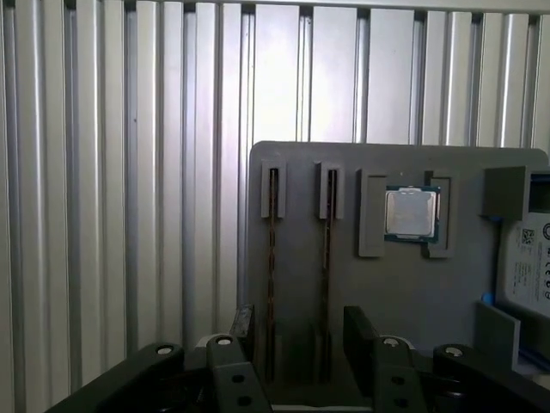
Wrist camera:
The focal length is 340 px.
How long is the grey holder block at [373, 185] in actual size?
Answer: 0.053 metres
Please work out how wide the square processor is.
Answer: 0.033 metres
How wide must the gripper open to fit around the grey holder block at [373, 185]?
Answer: 0.017 metres
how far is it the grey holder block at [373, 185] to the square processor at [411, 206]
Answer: 0.029 metres
